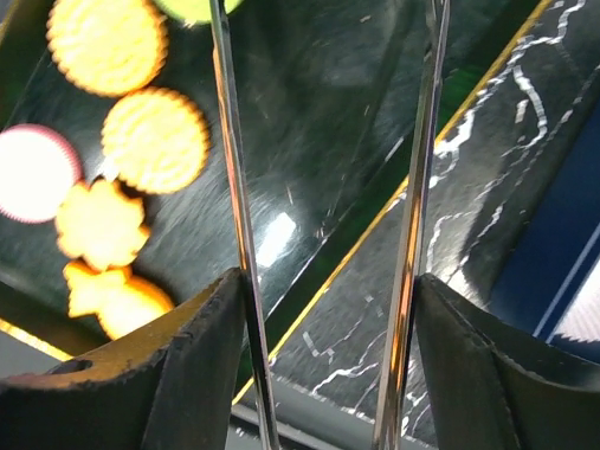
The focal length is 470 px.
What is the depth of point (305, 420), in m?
0.288
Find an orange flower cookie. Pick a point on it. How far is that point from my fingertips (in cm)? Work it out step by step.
Where the fingertips would meet: pixel (330, 283), depth ≈ 14.9 cm
Orange flower cookie: pixel (101, 229), depth ≈ 22.4 cm
Ahead = object depth − fingertip depth = 22.4 − 14.9 = 7.5 cm
Right of the fingertips ≈ -11.2 cm
Down from the fingertips ≈ -1.6 cm
Straight-line distance = √(ahead² + right² + down²) = √(7.5² + (-11.2)² + (-1.6)²) = 13.6 cm
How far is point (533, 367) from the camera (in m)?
0.073
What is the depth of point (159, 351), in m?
0.085
